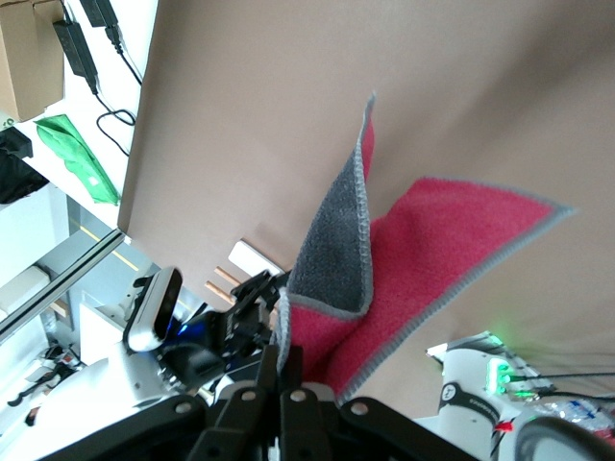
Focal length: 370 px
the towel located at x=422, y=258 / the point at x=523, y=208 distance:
2.2 inches
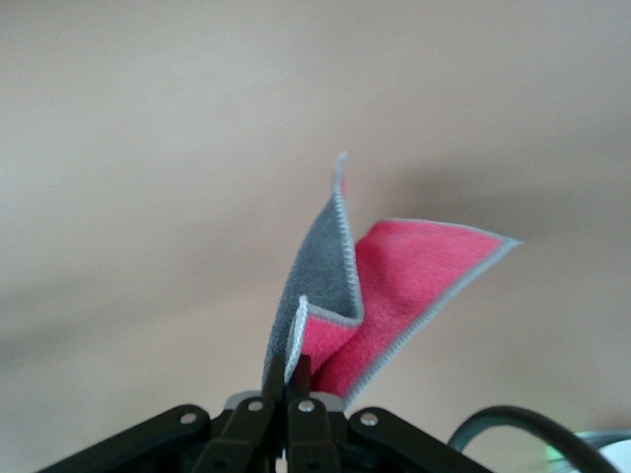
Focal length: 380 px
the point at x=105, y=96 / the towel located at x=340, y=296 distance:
19.9 inches
